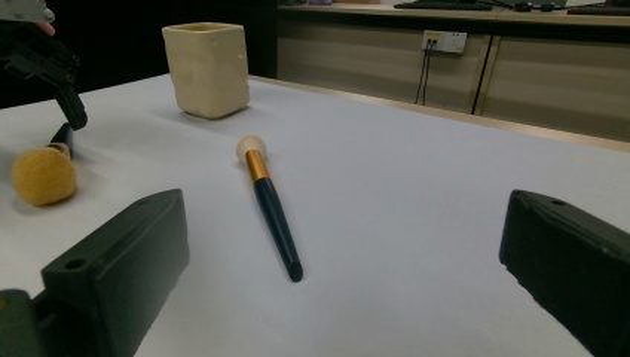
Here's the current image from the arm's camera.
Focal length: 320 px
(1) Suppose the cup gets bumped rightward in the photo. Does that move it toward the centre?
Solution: yes
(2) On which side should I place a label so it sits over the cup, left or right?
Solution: left
